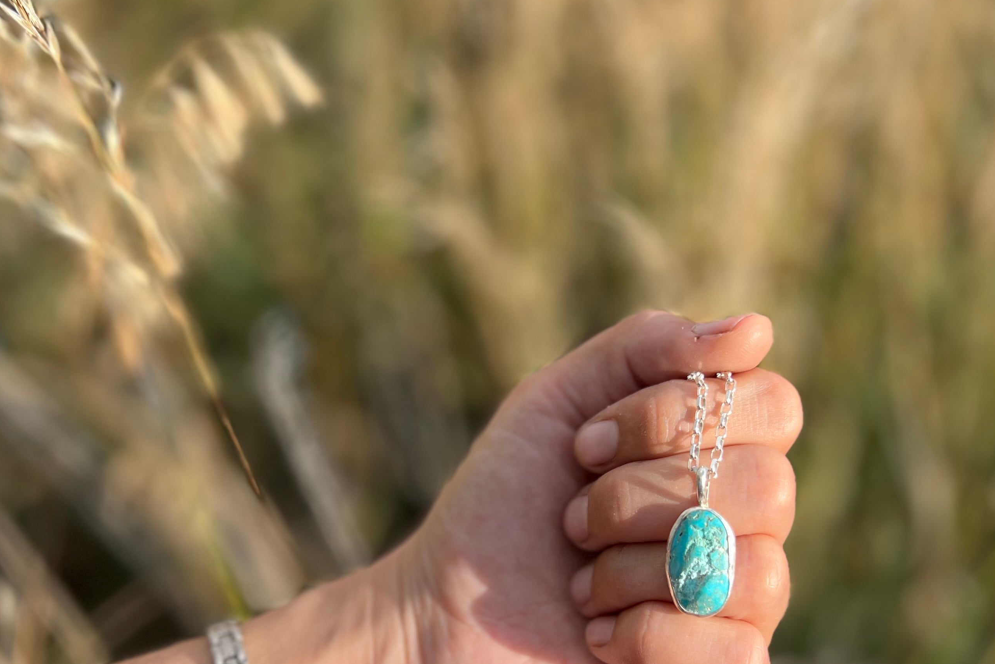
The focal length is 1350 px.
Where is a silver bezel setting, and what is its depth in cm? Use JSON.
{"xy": [730, 558], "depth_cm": 26.1}
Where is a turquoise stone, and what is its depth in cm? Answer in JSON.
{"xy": [701, 561], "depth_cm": 26.0}
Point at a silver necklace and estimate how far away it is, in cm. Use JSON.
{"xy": [703, 599], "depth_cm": 26.2}
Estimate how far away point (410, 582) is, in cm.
31.6
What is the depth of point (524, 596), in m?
0.305
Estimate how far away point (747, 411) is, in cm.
27.5
